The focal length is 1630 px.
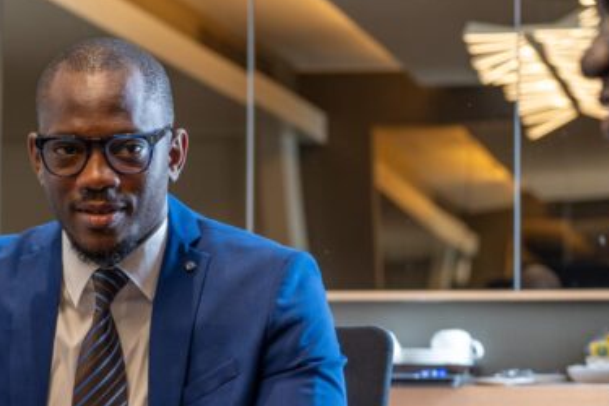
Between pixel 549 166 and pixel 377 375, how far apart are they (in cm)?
230

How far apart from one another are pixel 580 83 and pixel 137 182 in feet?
8.21

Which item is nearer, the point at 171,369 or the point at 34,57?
the point at 171,369

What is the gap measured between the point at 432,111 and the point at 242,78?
0.58m

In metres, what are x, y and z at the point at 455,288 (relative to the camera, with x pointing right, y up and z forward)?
(0.43, -0.24, 4.65)

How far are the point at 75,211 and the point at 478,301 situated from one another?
2.46 metres

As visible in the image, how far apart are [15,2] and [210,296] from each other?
2814 mm

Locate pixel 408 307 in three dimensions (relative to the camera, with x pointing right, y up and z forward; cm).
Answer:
(30, -31, 473)

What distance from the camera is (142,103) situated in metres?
2.41

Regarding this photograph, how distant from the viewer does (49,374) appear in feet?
7.69

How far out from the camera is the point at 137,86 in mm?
2410

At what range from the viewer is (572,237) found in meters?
4.60

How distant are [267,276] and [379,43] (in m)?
2.42

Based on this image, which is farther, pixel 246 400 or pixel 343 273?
pixel 343 273

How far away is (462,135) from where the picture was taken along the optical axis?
470 cm

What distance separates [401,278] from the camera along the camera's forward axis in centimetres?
468

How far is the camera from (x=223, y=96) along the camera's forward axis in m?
4.84

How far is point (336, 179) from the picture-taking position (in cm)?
476

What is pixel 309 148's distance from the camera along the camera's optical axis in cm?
480

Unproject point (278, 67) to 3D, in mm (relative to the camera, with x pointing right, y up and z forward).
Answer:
(-77, 400, 4830)

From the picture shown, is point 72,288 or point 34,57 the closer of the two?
point 72,288
